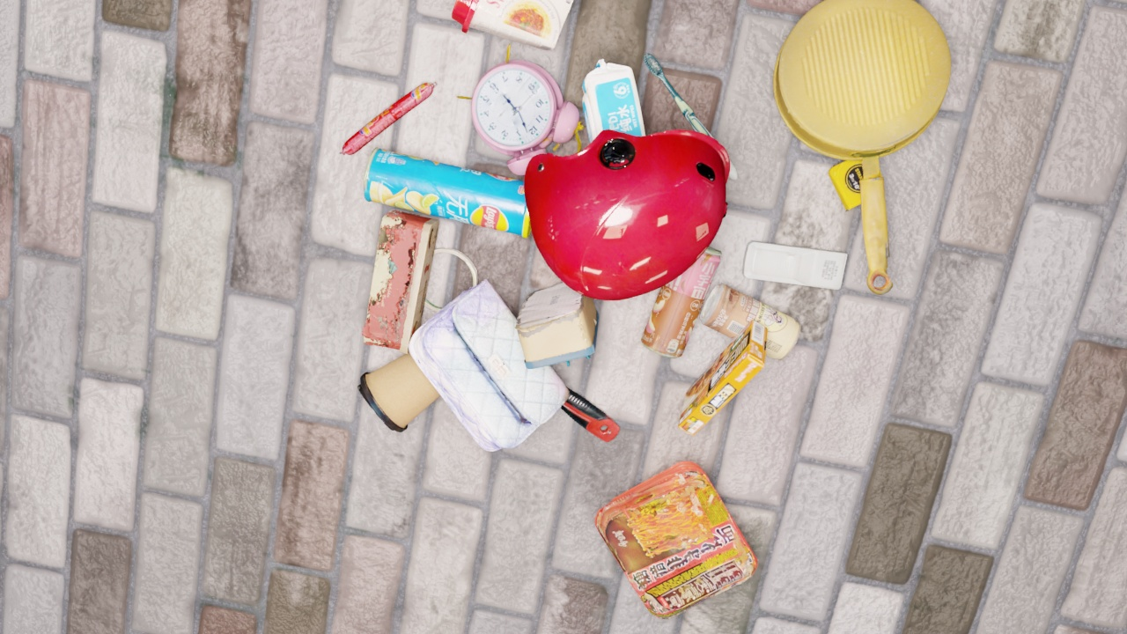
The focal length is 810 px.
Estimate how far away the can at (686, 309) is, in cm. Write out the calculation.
Edge pixels: (707, 248), (663, 356)
Real size parallel to the image plane ≈ 14.8 cm
Apparent size = √((707 − 663)² + (356 − 248)²) = 117 px
Depth = focal length × real size ÷ apparent size = 810 × 14.8 ÷ 117 = 102.5 cm
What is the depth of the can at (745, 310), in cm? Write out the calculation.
Edge pixels: (706, 299), (795, 344)
Real size parallel to the image plane ≈ 12.8 cm
Apparent size = √((795 − 706)² + (344 − 299)²) = 100 px
Depth = focal length × real size ÷ apparent size = 810 × 12.8 ÷ 100 = 103.7 cm
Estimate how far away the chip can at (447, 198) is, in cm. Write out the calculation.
Edge pixels: (365, 175), (528, 211)
Real size parallel to the image plane ≈ 20.9 cm
Apparent size = √((528 − 365)² + (211 − 175)²) = 167 px
Depth = focal length × real size ÷ apparent size = 810 × 20.9 ÷ 167 = 101.4 cm
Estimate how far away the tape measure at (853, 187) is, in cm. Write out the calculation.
Edge pixels: (832, 183), (879, 160)
Real size parallel to the image plane ≈ 6.4 cm
Apparent size = √((879 − 832)² + (183 − 160)²) = 52 px
Depth = focal length × real size ÷ apparent size = 810 × 6.4 ÷ 52 = 99.7 cm
